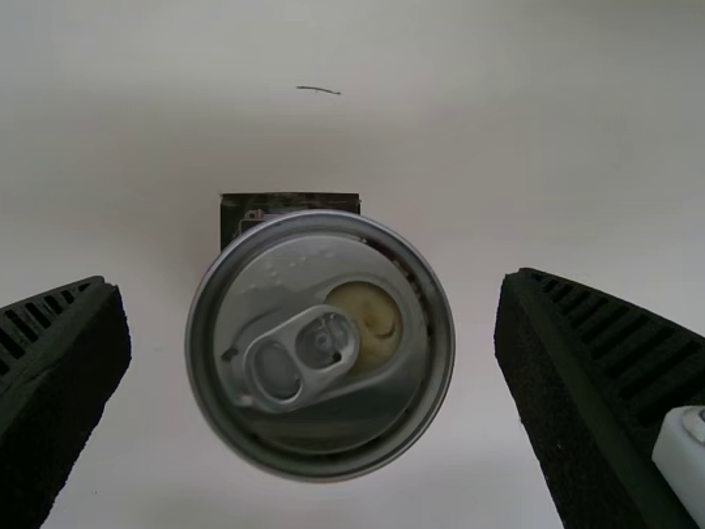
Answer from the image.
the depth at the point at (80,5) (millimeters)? 249mm.
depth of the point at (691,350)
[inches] 3.3in.
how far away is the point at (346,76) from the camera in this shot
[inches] 10.5in.
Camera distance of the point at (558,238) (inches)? 10.9in.
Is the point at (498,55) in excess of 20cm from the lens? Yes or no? Yes.
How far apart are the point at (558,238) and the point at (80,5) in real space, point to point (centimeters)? 27.7cm.
